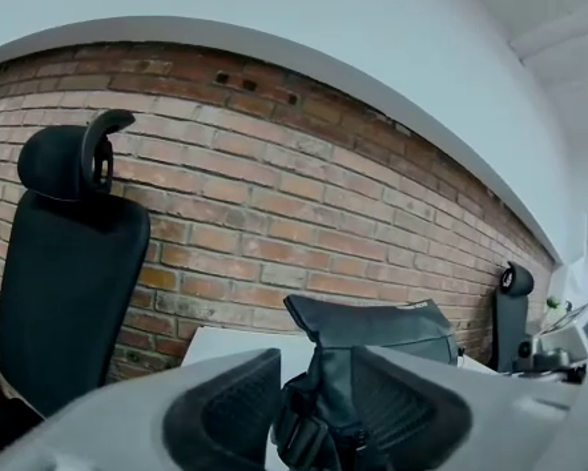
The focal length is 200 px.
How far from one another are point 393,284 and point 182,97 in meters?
0.802

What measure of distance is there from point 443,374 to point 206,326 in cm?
52.2

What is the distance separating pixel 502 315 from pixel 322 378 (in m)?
1.085

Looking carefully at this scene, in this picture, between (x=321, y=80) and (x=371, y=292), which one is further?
(x=371, y=292)

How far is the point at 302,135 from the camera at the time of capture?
50.8 centimetres

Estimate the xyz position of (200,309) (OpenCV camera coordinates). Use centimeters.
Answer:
(-23.5, 17.7, 46.0)

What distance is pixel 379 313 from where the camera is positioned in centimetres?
23.0

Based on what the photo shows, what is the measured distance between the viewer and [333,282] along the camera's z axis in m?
0.535

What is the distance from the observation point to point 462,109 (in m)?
0.460

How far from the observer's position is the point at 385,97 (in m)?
0.448

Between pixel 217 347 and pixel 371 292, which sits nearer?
pixel 217 347

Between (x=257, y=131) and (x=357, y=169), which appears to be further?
(x=357, y=169)

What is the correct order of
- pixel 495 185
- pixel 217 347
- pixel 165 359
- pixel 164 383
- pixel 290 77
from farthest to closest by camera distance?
1. pixel 495 185
2. pixel 290 77
3. pixel 165 359
4. pixel 217 347
5. pixel 164 383

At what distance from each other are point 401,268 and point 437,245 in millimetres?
192

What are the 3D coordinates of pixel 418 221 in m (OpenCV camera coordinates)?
(0.415, -0.054, 0.599)

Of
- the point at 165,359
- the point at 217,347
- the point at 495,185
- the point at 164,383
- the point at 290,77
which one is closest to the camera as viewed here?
the point at 164,383

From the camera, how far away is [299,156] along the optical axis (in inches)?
20.01

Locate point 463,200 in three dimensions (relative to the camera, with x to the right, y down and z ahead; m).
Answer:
(0.688, -0.162, 0.654)

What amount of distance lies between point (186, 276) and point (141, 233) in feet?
0.820

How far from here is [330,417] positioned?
12.1 cm

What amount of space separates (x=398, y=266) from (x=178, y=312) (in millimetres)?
643

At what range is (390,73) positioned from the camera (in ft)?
1.312

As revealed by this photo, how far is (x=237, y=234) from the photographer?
18.87 inches
